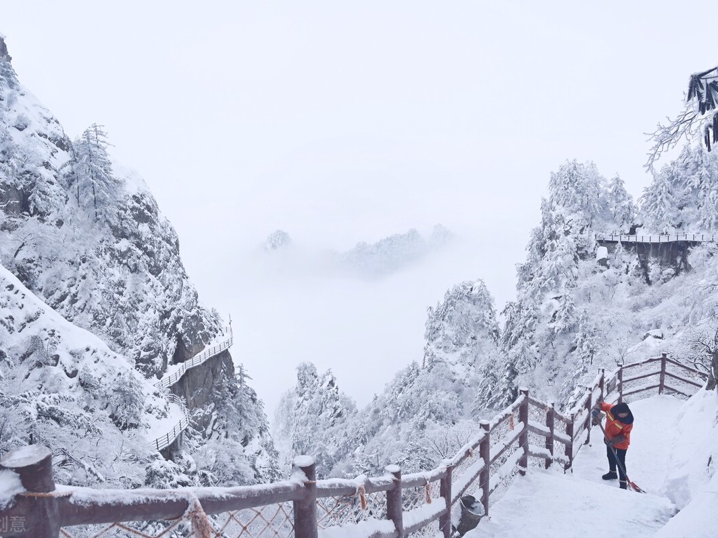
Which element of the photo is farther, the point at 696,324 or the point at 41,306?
the point at 696,324

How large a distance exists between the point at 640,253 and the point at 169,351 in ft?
113

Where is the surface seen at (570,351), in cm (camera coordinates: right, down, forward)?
(1283, 500, 2716)

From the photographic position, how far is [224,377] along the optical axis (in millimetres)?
34913

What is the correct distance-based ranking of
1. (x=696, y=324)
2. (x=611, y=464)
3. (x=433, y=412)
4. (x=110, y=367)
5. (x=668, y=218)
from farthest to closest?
(x=668, y=218), (x=433, y=412), (x=696, y=324), (x=110, y=367), (x=611, y=464)

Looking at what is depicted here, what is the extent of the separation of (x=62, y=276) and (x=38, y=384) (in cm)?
1509

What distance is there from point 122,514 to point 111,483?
12176 millimetres

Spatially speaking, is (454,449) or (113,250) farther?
(113,250)

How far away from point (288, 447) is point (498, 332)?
2616 cm

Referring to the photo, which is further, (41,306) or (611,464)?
(41,306)

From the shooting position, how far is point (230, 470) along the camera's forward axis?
2551cm

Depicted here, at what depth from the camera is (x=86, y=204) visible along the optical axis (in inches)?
1165

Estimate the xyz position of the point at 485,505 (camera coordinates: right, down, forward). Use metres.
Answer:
(1.73, 3.23, 6.11)

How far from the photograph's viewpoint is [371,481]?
158 inches

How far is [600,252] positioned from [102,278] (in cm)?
3400

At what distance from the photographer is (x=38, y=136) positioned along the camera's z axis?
29621 millimetres

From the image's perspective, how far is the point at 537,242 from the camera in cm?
3363

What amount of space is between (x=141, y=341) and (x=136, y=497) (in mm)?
28279

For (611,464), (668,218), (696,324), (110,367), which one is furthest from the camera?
(668,218)

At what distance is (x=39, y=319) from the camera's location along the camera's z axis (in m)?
15.8

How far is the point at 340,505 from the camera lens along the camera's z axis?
3.95 m

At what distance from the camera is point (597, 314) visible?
89.4 feet

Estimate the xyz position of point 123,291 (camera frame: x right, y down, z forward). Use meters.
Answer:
(-14.95, 1.45, 28.29)
